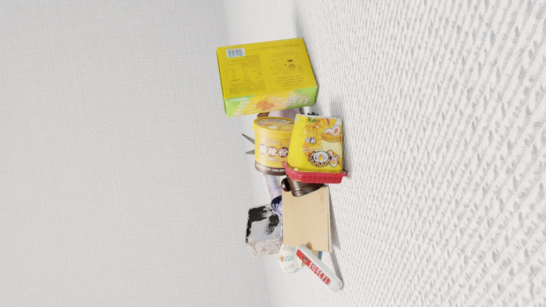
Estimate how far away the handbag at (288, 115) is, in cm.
105.3
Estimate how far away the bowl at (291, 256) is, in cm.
124.1
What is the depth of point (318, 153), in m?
0.712
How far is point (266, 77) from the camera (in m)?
0.866
